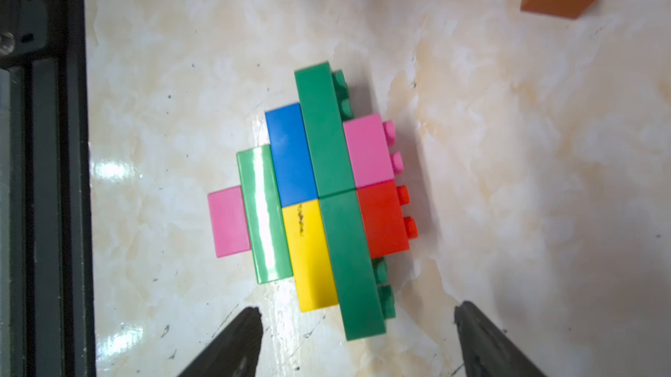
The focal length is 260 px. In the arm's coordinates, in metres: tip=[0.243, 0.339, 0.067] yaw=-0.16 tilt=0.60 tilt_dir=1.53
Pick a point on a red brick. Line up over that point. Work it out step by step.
Red brick: pixel (384, 222)
Going straight down, the gripper lands at: (366, 298)
Error right in the image ≈ 0.008 m
Error up in the image ≈ 0.033 m
Image right, in the arm's axes = (cos(yaw), sin(yaw)) = (cos(-0.16), sin(-0.16)) = (0.987, -0.159)
Image up, in the arm's axes = (-sin(yaw), cos(yaw)) = (0.159, 0.987)
Move = error right × image right + error up × image up = 0.008 × (0.987, -0.159) + 0.033 × (0.159, 0.987) = (0.013, 0.031) m
New position = tip + move = (0.243, 0.339) + (0.013, 0.031) = (0.256, 0.370) m
Distance to move = √(0.013² + 0.031²) = 0.034 m
Lined up already (within 0.02 m)? 0.034 ≥ 0.02, so no
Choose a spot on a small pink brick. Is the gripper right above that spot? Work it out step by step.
Small pink brick: pixel (229, 221)
Going straight down, the gripper lands at: (366, 298)
Error right in the image ≈ -0.071 m
Error up in the image ≈ 0.033 m
Image right, in the arm's axes = (cos(yaw), sin(yaw)) = (cos(-0.16), sin(-0.16)) = (0.987, -0.159)
Image up, in the arm's axes = (-sin(yaw), cos(yaw)) = (0.159, 0.987)
Move = error right × image right + error up × image up = -0.071 × (0.987, -0.159) + 0.033 × (0.159, 0.987) = (-0.065, 0.044) m
New position = tip + move = (0.243, 0.339) + (-0.065, 0.044) = (0.178, 0.383) m
Distance to move = √((-0.065)² + 0.044²) = 0.078 m
Lined up (within 0.02 m)? 0.078 ≥ 0.02, so no
